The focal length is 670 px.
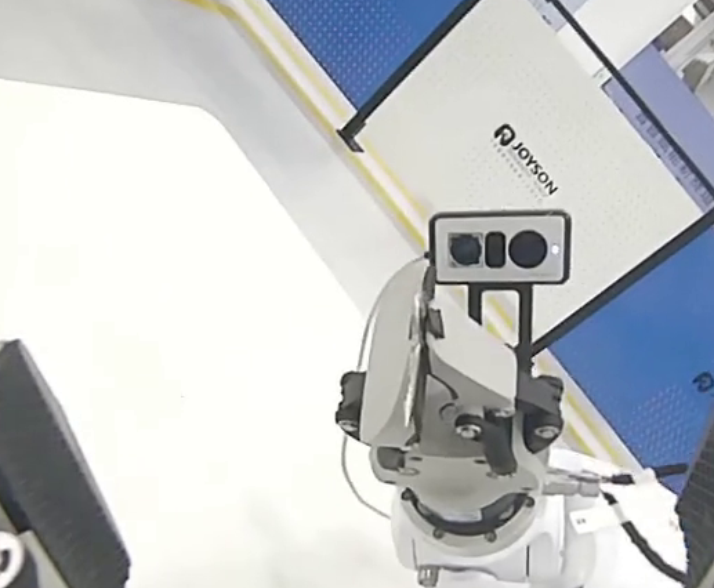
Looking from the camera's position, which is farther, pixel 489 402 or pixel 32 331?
pixel 32 331

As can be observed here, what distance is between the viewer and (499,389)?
0.22m

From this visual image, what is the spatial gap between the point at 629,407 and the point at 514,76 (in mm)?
1661

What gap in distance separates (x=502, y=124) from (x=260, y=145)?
1125 millimetres

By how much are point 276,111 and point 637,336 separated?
195.8 centimetres

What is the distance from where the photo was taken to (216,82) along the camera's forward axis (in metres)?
2.75

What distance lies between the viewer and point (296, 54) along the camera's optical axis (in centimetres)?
349.2

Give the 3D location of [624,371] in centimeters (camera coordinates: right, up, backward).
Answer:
(130.6, -37.5, -312.8)

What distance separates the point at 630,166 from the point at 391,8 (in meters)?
1.30

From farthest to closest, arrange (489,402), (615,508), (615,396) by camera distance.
(615,396)
(615,508)
(489,402)

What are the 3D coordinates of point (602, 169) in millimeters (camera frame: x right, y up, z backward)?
(1095, 557, -2950)

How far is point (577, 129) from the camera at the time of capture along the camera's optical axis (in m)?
2.95

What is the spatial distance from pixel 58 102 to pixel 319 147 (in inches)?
102.72

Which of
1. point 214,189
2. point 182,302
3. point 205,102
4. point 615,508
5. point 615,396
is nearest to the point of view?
point 615,508

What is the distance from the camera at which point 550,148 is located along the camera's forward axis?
3.01 meters

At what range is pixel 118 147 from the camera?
0.60 meters

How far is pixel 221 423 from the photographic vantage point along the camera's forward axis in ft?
1.59

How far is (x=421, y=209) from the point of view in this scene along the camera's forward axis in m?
3.34

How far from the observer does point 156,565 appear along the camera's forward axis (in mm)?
368

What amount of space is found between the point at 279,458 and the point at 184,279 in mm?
171

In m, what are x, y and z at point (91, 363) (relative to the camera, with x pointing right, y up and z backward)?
(-0.170, -0.045, -0.431)

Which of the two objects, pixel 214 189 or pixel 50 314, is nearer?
pixel 50 314

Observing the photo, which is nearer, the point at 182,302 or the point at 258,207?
the point at 182,302
